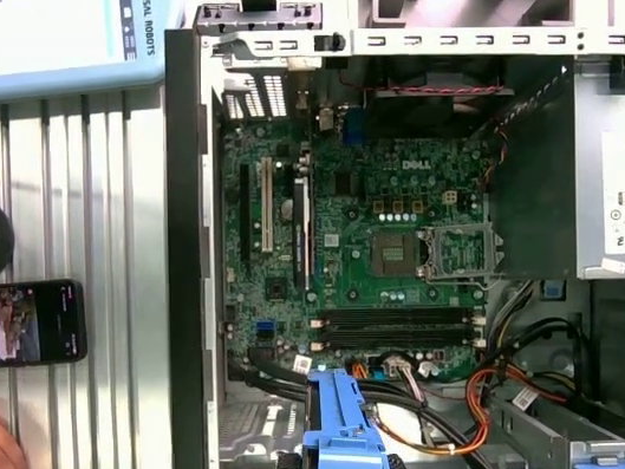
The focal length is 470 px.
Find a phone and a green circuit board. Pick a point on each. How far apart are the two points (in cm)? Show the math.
Phone: at (26, 324), depth ≈ 44.2 cm
Green circuit board: at (378, 191), depth ≈ 43.8 cm
Offset in the image plane ≈ 35.7 cm
Depth offset = 44.2 − 43.8 = 0.4 cm
Distance = √(offset in the image plane² + depth offset²) = √(35.7² + 0.4²) = 35.7 cm
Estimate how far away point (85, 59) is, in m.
0.419
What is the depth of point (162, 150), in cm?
45.2
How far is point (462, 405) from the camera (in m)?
0.447
